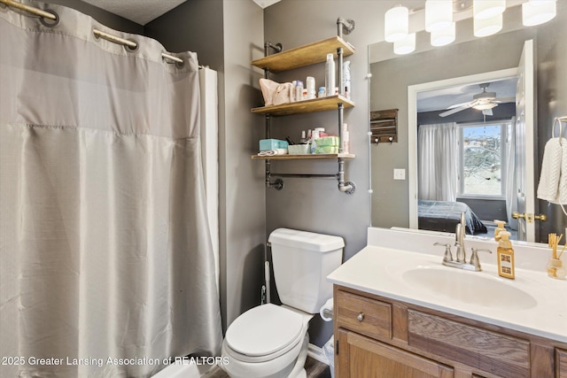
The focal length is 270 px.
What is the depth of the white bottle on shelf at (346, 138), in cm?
150.4
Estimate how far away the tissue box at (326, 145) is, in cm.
145.1
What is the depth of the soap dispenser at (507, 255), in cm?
105.2
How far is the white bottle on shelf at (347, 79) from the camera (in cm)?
147.9
